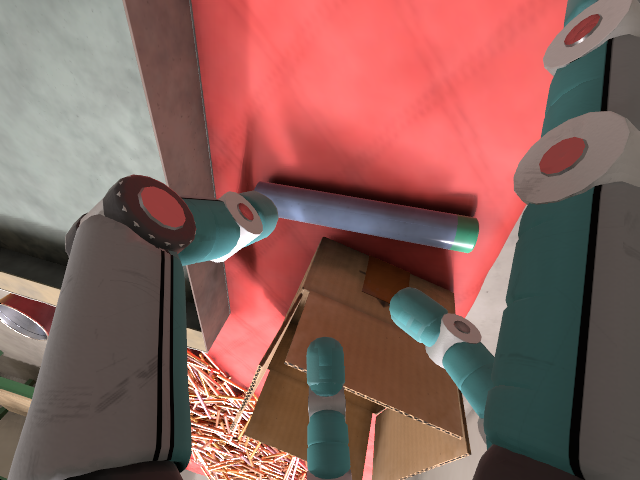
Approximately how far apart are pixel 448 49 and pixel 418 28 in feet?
0.082

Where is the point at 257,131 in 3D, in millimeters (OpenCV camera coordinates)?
(-57, -99, 298)

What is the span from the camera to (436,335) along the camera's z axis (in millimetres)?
130

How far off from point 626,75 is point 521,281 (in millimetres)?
40

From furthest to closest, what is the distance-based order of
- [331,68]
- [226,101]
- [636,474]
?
[226,101], [331,68], [636,474]

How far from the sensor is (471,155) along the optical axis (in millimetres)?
264

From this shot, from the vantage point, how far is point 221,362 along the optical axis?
0.619 m

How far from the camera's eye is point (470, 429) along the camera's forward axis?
1316mm

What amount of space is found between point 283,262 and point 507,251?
26.64 inches

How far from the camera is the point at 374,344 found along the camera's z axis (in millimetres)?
276

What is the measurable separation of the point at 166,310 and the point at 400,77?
0.800 feet

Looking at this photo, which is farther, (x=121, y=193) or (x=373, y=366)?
(x=373, y=366)

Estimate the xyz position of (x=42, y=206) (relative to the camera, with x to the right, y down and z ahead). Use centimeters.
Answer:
(-37.8, -4.6, 44.6)

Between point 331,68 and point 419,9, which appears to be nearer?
point 419,9

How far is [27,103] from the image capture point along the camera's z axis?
34.1cm

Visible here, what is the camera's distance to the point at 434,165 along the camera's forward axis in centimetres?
27.6

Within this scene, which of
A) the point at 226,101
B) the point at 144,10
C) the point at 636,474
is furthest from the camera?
the point at 226,101

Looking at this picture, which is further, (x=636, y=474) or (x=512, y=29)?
(x=512, y=29)

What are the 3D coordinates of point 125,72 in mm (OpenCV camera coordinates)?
(-172, -148, 291)

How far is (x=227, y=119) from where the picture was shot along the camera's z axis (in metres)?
0.298

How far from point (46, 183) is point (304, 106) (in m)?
0.363

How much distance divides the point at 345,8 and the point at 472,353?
0.746 ft

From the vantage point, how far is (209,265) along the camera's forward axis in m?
0.385
